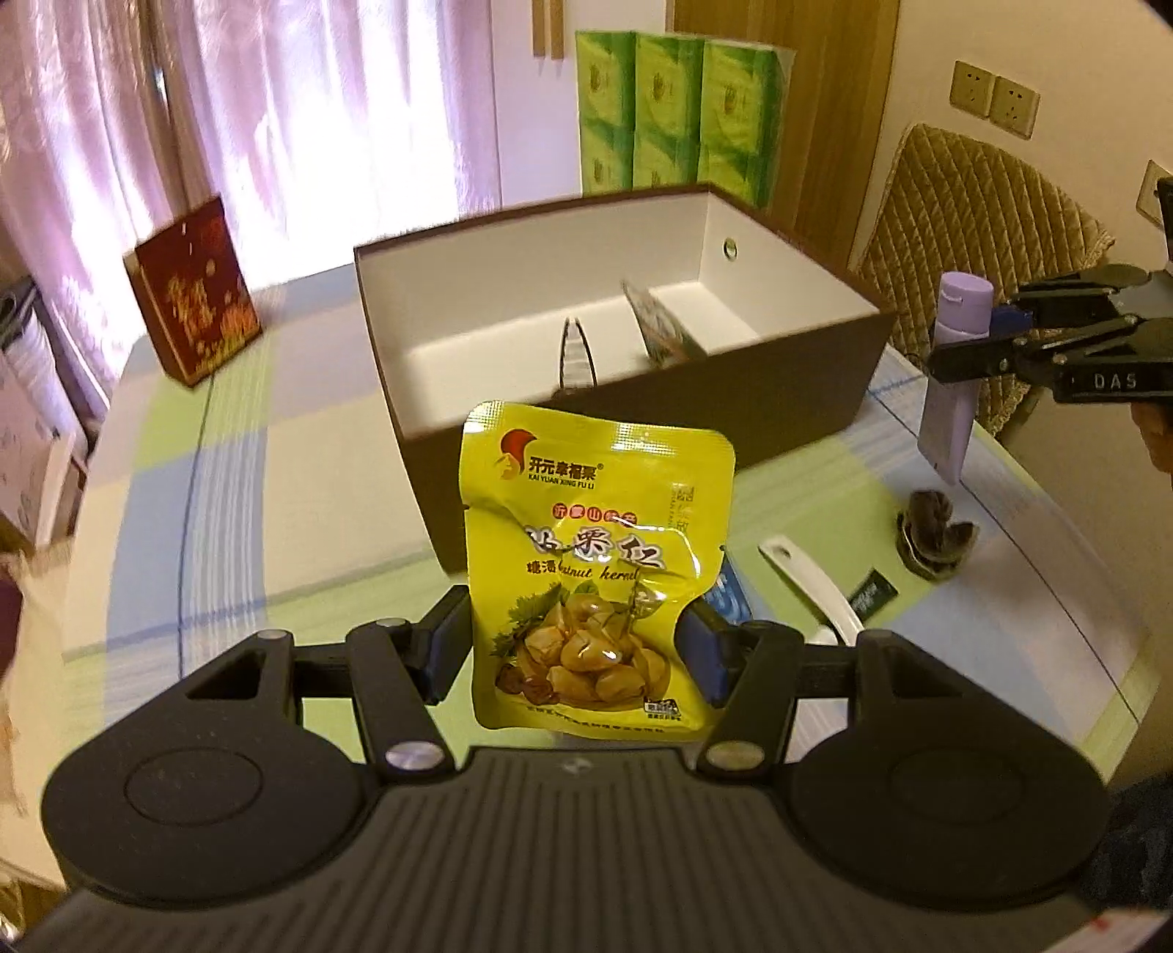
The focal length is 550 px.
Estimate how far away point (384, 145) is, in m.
1.190
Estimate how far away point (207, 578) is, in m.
0.312
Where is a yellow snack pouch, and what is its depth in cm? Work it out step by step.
Pixel: (596, 527)
Opposite edges: (574, 734), (600, 420)
Span in the image = √((600 − 574)² + (734 − 420)²) = 315 px
Physical span ≈ 9.0 cm
Distance = focal length × physical span ÷ span in the image = 550 × 9.0 ÷ 315 = 15.7 cm
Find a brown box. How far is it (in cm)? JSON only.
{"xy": [466, 306], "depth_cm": 46.9}
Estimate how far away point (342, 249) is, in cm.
135.1
